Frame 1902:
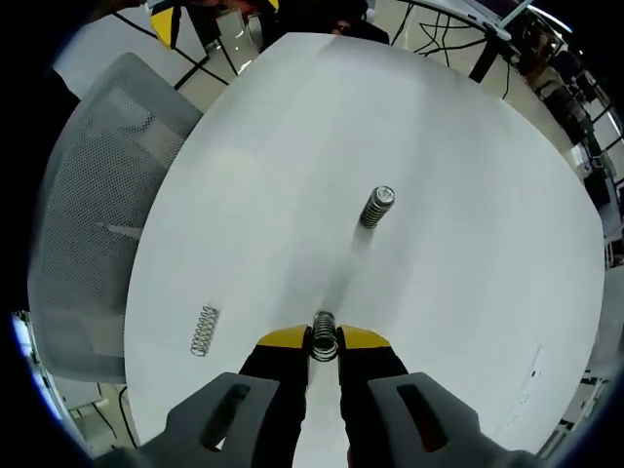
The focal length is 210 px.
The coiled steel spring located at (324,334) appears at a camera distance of 4 inches.
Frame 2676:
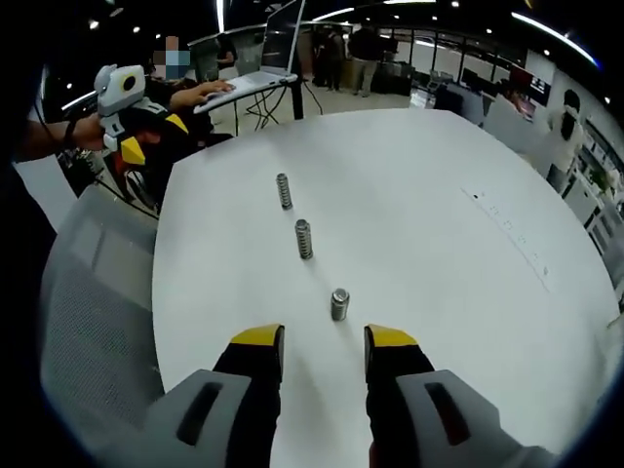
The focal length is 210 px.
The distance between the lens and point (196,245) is 11 inches.
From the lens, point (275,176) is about 14 inches away.
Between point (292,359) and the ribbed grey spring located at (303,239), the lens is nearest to point (292,359).
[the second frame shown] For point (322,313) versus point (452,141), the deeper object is point (452,141).
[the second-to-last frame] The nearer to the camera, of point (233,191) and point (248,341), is point (248,341).
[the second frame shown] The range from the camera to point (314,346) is 7 inches.
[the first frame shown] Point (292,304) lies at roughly 6 inches from the camera.
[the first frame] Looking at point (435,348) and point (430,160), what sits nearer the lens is point (435,348).
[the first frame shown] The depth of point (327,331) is 4 inches.
